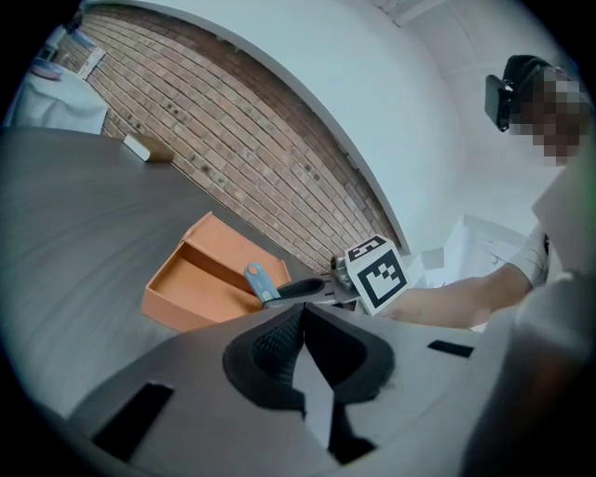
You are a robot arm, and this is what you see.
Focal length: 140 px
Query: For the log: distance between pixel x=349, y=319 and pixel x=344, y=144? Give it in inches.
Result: Roughly 31.6 inches in a straight line.
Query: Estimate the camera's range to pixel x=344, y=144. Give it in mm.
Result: It's 644 millimetres away.
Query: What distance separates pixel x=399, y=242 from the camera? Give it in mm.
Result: It's about 1159 millimetres away.
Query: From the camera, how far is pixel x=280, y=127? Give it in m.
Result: 0.583 metres from the camera.
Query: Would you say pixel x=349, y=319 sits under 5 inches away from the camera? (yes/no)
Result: Yes.
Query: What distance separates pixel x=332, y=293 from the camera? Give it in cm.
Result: About 16.7 centimetres.
